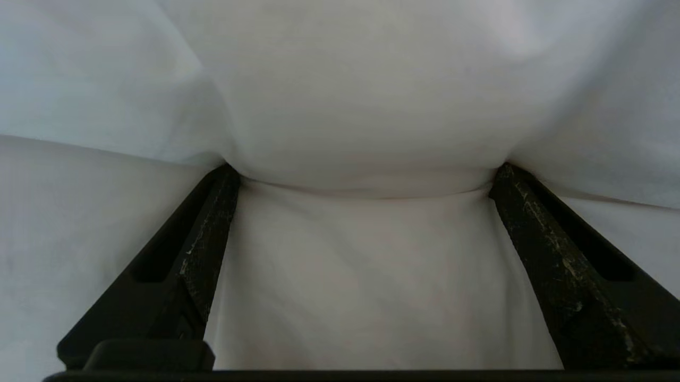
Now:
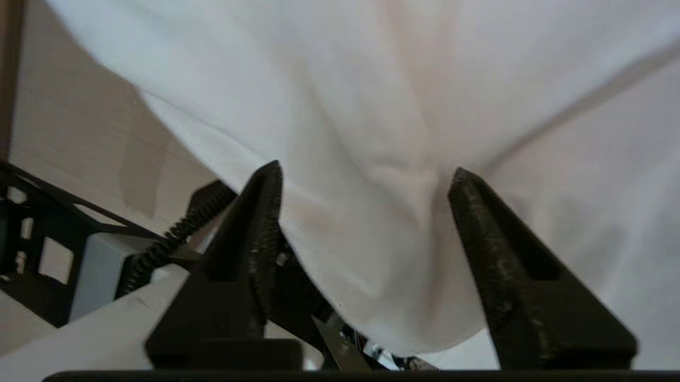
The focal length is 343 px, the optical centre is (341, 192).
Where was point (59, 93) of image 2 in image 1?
out of view
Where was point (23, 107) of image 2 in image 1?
out of view
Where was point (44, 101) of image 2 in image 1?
out of view
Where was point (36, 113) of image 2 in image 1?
out of view
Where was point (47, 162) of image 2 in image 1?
out of view
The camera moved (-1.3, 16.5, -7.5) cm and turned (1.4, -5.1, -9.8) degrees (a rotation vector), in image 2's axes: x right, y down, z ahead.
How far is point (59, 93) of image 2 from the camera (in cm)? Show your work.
In image 1: out of view, so can't triangulate
Estimated depth ≈ 103.0 cm
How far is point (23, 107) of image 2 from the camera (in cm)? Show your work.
In image 1: out of view, so can't triangulate
Estimated depth ≈ 107.5 cm
